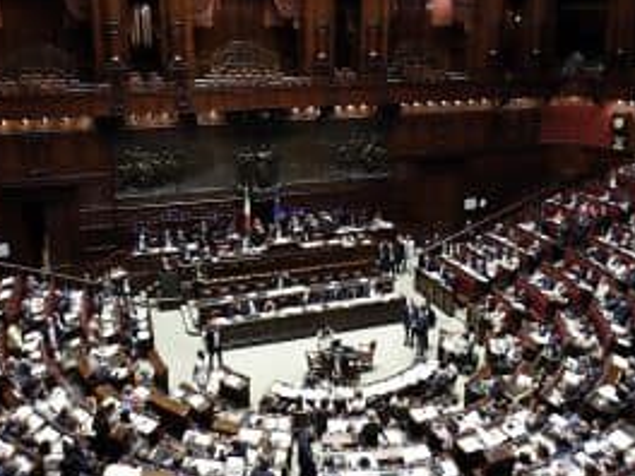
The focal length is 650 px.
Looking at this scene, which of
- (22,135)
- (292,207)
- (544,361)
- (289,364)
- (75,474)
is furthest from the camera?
(292,207)

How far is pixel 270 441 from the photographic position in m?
10.5

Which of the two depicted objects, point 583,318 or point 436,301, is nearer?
point 583,318

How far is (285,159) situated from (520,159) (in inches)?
334

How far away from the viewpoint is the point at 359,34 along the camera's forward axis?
20411 millimetres

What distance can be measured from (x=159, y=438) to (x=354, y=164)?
490 inches

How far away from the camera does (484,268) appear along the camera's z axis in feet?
54.3

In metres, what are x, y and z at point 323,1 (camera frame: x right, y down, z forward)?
(0.17, -7.50, 19.59)

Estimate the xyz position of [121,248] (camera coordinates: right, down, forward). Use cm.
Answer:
(-578, 23, 1898)

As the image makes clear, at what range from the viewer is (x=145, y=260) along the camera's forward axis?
18.1 metres

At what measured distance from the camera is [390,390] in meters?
12.7

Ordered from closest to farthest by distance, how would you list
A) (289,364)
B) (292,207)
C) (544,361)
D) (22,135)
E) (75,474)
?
(75,474), (544,361), (289,364), (22,135), (292,207)

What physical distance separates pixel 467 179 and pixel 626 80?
230 inches

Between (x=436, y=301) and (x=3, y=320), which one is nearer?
(x=3, y=320)

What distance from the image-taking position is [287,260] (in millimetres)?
18368

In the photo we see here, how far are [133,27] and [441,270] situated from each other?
1133cm

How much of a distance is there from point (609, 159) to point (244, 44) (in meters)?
12.5

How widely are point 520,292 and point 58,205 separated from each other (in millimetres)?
12603

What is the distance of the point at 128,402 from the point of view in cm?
1096

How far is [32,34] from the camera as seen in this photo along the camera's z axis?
18.7 meters

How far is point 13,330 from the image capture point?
42.0 feet

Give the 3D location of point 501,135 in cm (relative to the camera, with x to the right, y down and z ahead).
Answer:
(632, -362, 2219)

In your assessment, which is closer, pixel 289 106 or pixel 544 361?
pixel 544 361
